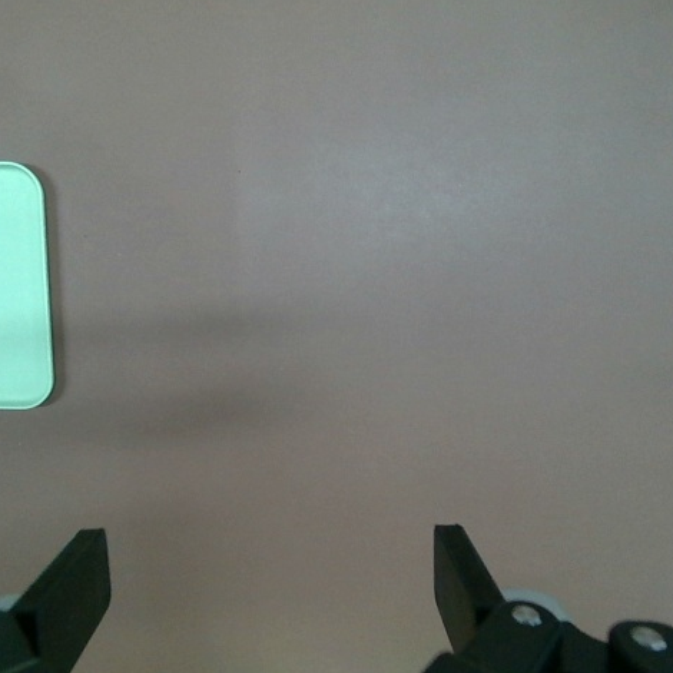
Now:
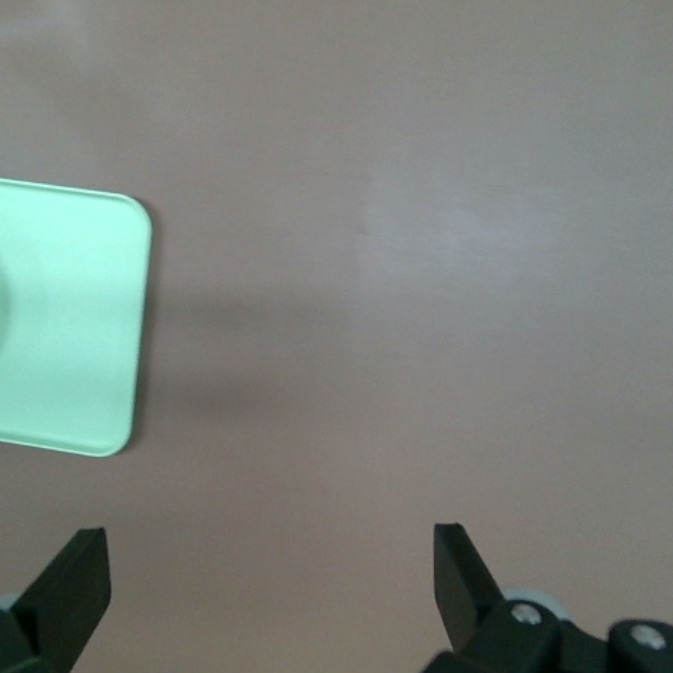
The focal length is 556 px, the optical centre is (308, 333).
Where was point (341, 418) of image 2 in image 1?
[242, 344]
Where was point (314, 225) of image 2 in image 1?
[191, 169]
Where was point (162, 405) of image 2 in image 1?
[77, 355]
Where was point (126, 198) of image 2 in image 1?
[15, 164]
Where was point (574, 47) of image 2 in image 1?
out of view
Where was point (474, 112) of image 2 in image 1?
[321, 48]
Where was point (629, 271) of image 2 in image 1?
[477, 176]
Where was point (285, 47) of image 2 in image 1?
[140, 7]
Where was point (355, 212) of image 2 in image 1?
[227, 153]
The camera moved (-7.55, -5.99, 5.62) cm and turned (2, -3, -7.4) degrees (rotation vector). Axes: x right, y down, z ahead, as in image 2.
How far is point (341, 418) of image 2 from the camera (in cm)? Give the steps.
Same point in image 1: (242, 344)
Lens distortion: small
Corrected for the turn = (242, 344) rotated by (-2, 3, 7.4) degrees = (269, 357)
Shift in x = 269 - 341 = -72 px
Pixels from centre = 269 - 308 = -39 px
Depth = (focal length × move right - pixels from centre × move ahead) / shift = (556 × (-7.55) - (-39) × 5.62) / (-72) = (-4197.8 - (-219.18)) / (-72) = -3978.62 / (-72) = 55.3 cm
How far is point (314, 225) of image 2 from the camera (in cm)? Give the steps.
Same point in image 1: (191, 169)
Lens distortion: small
Corrected for the turn = (191, 169) rotated by (-2, 3, 7.4) degrees = (242, 180)
Shift in x = 242 - 314 = -72 px
Pixels from centre = 242 - 308 = -66 px
Depth = (focal length × move right - pixels from centre × move ahead) / shift = (556 × (-7.55) - (-66) × 5.62) / (-72) = (-4197.8 - (-370.92)) / (-72) = -3826.88 / (-72) = 53.2 cm
